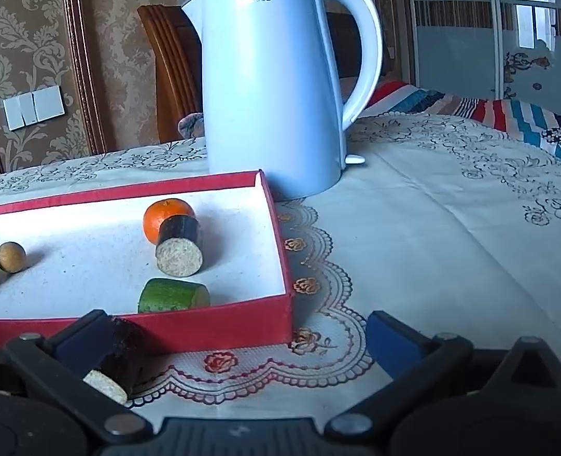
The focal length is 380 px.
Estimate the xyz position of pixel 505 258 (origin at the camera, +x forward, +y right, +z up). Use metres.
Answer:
(0.261, 0.174, -0.024)

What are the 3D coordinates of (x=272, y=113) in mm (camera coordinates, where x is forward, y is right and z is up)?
(367, -7, 111)

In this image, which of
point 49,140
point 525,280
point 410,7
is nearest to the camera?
point 525,280

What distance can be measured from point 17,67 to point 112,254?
0.893m

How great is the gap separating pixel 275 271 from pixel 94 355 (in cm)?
16.9

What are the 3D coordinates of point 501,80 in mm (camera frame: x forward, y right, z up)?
(2823, 1982, 1263)

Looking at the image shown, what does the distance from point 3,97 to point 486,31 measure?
3.481m

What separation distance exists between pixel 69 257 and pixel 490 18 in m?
3.600

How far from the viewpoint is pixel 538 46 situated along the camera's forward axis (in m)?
2.493

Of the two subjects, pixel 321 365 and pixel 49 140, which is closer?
pixel 321 365

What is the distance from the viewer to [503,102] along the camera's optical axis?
185.9 centimetres

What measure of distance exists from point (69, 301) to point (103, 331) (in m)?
0.163

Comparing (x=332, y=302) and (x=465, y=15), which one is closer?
(x=332, y=302)

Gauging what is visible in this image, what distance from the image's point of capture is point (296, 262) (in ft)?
0.920

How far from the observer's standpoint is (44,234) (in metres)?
0.341

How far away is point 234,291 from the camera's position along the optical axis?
250mm

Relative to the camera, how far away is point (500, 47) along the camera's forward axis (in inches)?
106.43

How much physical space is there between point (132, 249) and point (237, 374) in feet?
0.541

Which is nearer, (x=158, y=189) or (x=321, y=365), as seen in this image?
(x=321, y=365)

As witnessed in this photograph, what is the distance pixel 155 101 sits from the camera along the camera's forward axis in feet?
4.126

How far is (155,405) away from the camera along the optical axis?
171 mm

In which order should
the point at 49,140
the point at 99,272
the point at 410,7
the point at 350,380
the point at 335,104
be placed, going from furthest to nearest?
the point at 410,7 → the point at 49,140 → the point at 335,104 → the point at 99,272 → the point at 350,380

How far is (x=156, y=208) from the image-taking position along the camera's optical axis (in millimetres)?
296
